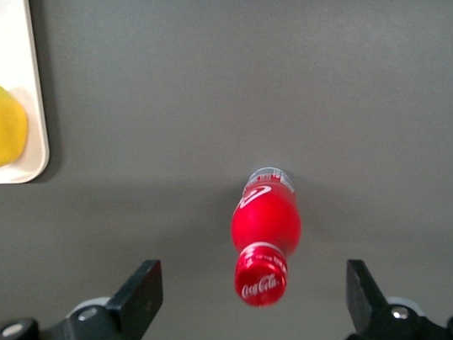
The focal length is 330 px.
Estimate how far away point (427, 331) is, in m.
0.093
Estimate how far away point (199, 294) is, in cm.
36.0
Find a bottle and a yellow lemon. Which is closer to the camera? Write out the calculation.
Bottle: pixel (265, 222), depth ≈ 20.2 cm
Yellow lemon: pixel (11, 113), depth ≈ 31.1 cm
Compare the depths: 20.2 < 31.1
Closer: bottle
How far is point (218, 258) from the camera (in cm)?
35.4
